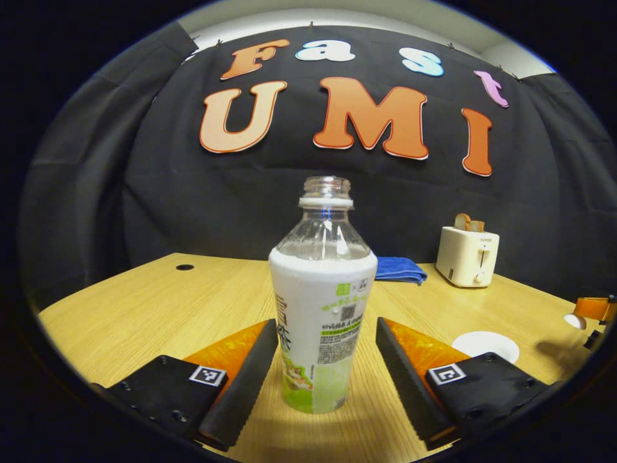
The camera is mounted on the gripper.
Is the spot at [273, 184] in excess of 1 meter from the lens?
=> No.
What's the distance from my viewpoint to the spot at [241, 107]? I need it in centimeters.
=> The camera is 61.5 centimeters from the spot at [241, 107].
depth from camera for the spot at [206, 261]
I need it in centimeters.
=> Looks like 66.4 centimeters.
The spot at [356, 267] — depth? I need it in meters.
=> Approximately 0.100 meters.
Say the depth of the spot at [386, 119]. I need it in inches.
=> It's roughly 22.3 inches from the lens.
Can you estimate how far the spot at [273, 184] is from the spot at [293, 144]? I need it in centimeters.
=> Estimated: 17.0 centimeters.
